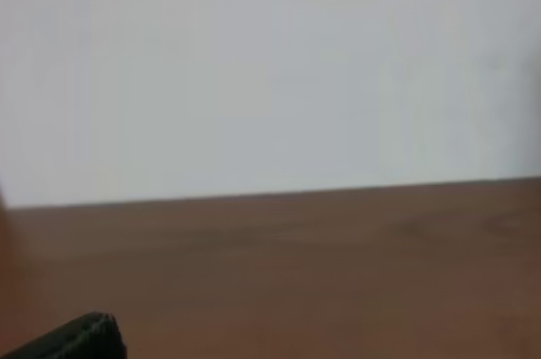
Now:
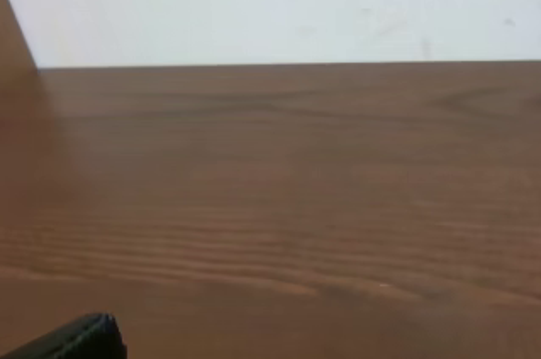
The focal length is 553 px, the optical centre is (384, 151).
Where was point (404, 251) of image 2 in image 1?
out of view
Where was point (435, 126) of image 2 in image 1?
[393, 254]
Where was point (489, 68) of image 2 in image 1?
[441, 190]
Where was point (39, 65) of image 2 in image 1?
[11, 205]
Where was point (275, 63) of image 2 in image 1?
[242, 194]
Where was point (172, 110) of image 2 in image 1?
[143, 249]
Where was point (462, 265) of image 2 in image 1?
out of view
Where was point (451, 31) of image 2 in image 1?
[405, 158]
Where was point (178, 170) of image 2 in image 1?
[151, 314]
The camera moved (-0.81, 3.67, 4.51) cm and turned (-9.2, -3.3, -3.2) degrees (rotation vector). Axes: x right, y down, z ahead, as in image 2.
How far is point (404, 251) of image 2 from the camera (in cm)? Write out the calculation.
In image 1: out of view, so can't triangulate
Estimated depth ≈ 35.9 cm
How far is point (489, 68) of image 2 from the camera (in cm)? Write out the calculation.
In image 1: (441, 190)
Lens distortion: small
Corrected for the turn = (441, 190) rotated by (9.2, 3.3, 3.2) degrees = (474, 105)
Parallax in y = 105 − 68 = 37 px
Pixels from centre = 105 − 151 = -46 px
Depth = (focal length × move down − pixels from centre × move ahead) / parallax = (553 × 3.67 − (-46) × 4.51) / 37 = (2029.51 − (-207.46)) / 37 = 2236.97 / 37 = 60.5 cm
